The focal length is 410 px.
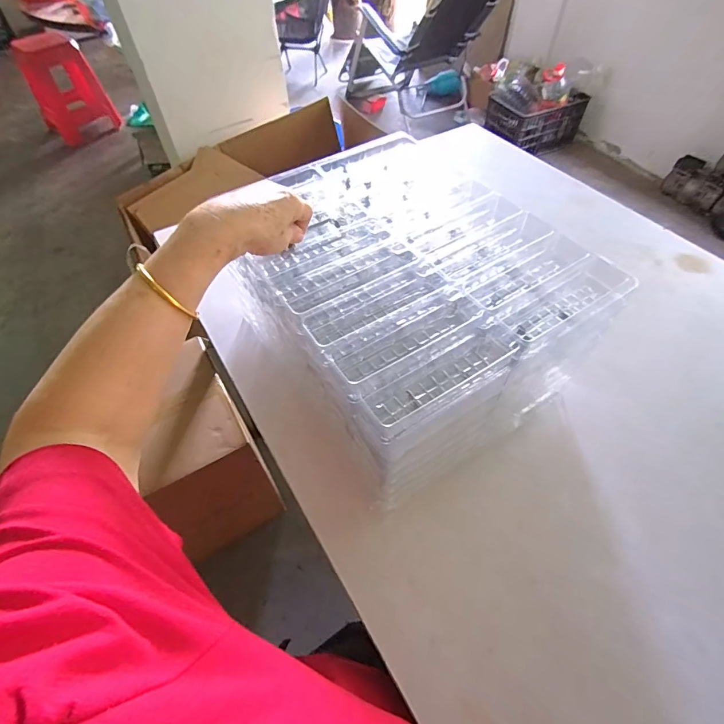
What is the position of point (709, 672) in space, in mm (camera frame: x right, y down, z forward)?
(357, 319, 416)

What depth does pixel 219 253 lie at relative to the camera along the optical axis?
360mm

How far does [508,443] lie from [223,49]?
1.699 m

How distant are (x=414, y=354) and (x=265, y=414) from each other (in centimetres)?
29.1

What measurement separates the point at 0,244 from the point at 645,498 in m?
2.659

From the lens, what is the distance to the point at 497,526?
498mm

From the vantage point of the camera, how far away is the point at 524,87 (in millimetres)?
2324

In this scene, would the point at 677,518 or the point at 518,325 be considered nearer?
the point at 518,325

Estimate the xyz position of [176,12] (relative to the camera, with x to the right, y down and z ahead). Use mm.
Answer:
(-617, -1165, 1351)

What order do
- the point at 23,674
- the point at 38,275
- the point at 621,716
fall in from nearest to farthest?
the point at 23,674
the point at 621,716
the point at 38,275

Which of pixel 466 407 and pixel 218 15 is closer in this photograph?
pixel 466 407

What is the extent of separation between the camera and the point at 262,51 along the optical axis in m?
1.551

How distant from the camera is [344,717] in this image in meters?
0.259

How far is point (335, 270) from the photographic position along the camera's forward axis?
50.2cm

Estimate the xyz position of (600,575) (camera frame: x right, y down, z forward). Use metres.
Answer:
(0.273, 0.244, 0.464)

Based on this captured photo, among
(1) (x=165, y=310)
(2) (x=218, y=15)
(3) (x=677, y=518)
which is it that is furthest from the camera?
(2) (x=218, y=15)

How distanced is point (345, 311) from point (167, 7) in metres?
1.545

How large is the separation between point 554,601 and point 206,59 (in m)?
1.876

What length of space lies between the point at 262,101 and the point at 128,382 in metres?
1.744

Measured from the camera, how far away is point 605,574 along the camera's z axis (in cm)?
46.4

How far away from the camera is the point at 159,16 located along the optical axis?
4.432 feet

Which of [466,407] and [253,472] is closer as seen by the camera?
[466,407]

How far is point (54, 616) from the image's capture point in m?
0.188
